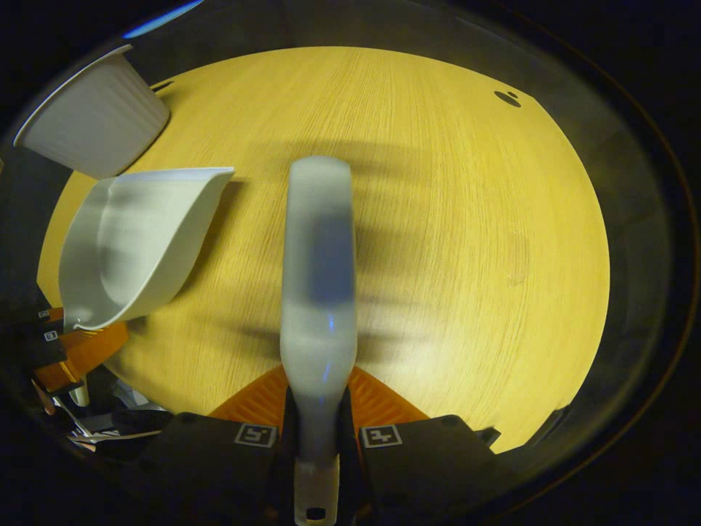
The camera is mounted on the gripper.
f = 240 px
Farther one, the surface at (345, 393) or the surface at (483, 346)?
The surface at (483, 346)
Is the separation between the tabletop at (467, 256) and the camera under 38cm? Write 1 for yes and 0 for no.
1
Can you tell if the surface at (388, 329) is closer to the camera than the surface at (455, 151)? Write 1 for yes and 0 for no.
1
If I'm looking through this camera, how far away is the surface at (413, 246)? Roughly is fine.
~17cm
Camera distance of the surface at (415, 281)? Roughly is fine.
~17cm
